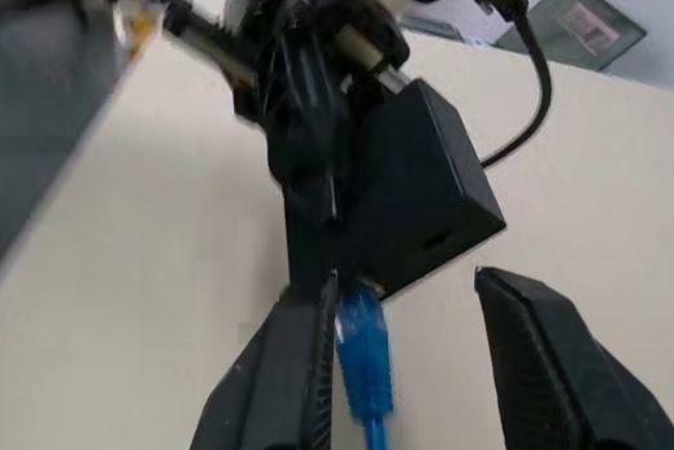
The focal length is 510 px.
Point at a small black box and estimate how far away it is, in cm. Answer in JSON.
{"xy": [421, 206], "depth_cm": 12.8}
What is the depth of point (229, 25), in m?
0.177
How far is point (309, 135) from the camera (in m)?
0.144
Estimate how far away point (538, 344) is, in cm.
7.1
